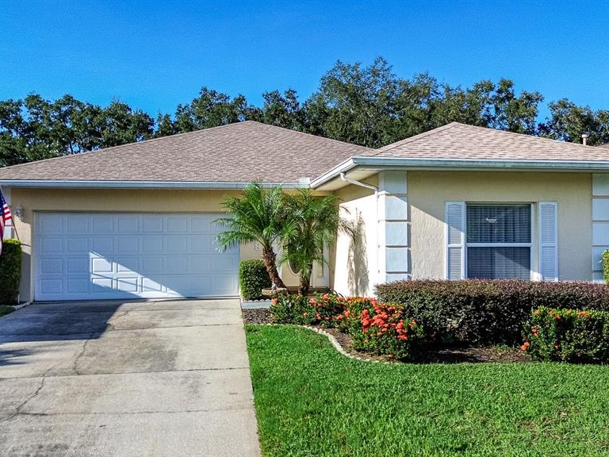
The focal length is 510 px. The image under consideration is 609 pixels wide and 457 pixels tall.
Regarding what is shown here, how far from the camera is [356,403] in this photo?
4772 millimetres

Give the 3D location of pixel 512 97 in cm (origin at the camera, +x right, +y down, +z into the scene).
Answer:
(1254, -786, 3040)

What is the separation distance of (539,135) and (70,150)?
91.7 ft

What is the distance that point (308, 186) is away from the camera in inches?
469

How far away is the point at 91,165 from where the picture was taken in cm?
1215

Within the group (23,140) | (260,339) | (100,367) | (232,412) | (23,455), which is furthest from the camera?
(23,140)

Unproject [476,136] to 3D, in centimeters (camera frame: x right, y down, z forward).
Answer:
(333, -177, 973)

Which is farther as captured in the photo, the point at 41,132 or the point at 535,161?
the point at 41,132

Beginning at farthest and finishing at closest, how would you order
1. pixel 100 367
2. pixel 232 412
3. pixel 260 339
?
1. pixel 260 339
2. pixel 100 367
3. pixel 232 412

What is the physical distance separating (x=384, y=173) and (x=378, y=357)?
317cm

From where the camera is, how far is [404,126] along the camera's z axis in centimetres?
3011

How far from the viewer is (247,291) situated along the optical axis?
1074cm

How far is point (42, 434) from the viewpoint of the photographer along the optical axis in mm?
4379

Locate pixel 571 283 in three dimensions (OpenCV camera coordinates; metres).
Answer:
(4.02, 0.83, 7.60)

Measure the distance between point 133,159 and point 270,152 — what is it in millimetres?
3692

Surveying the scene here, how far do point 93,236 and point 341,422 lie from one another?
9232 millimetres

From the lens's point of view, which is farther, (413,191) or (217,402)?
(413,191)

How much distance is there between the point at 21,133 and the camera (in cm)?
3046

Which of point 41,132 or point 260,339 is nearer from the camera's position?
point 260,339

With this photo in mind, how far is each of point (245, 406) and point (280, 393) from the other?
0.38 metres

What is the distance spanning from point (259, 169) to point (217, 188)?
1447 mm

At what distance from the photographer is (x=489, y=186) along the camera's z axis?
341 inches

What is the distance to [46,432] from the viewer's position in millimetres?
4426
